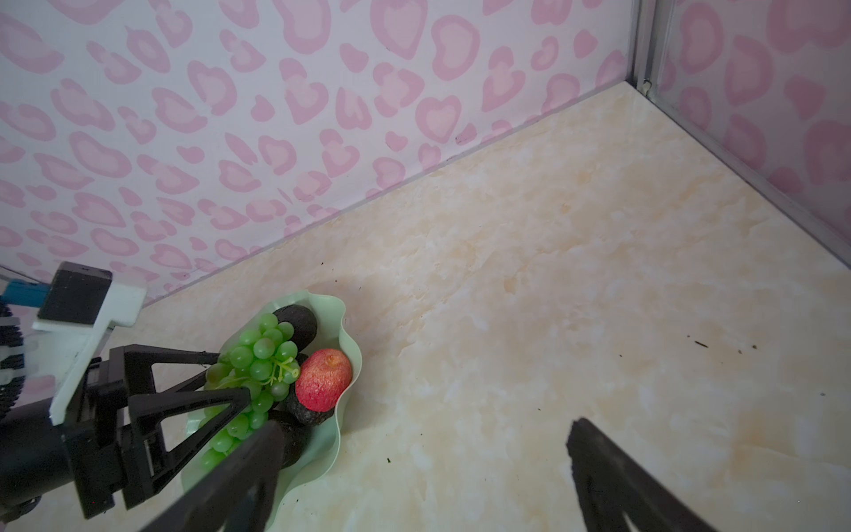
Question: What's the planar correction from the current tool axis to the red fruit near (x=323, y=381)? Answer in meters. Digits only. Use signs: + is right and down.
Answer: -0.09, 0.14

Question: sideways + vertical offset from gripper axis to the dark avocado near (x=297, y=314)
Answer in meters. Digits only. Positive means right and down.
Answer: -0.14, 0.11

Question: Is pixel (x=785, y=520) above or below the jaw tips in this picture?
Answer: below

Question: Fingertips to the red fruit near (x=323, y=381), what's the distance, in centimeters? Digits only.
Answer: 22

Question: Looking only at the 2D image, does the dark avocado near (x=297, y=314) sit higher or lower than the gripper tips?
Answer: higher

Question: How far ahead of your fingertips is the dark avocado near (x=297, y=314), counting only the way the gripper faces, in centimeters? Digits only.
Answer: 22

